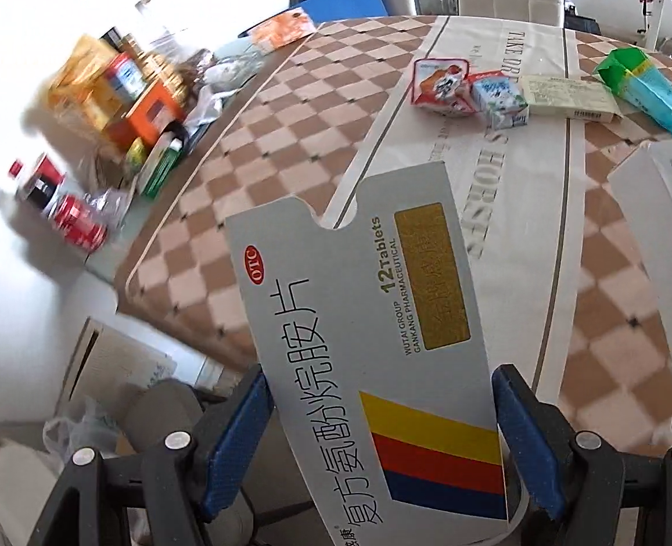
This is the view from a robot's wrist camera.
depth at the pale flat box @ (571,102) = 35.0 centimetres.
the red snack wrapper @ (440,86) ↔ the silver tablet box @ (362,331) distance = 41.5 centimetres.
the green-blue packet @ (652,90) distance from the small carton @ (498,99) = 22.3 centimetres.
closer to viewer the spot at pixel (463,169) vs the silver tablet box @ (362,331) = The silver tablet box @ (362,331).
the checkered tablecloth @ (286,134) depth = 49.0 centimetres.
